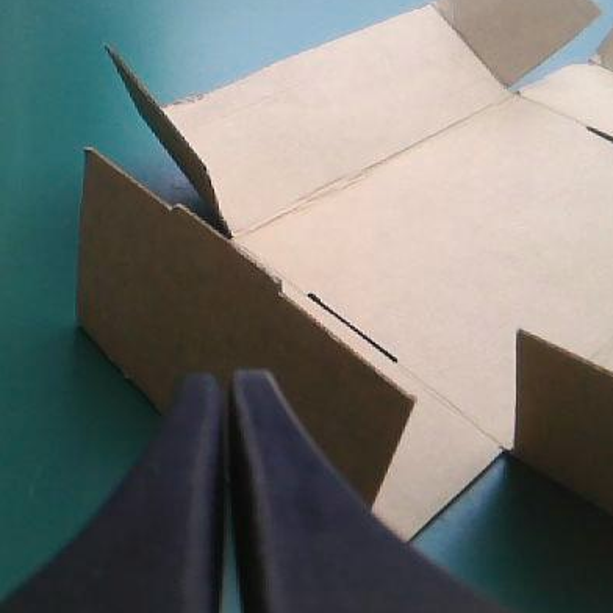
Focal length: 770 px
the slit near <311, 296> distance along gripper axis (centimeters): 27.1
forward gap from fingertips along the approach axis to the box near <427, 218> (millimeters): 340
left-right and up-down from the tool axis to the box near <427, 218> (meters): 0.129 to the right; 0.090 down
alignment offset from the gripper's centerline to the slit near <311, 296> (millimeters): 51 to the right; 109 down
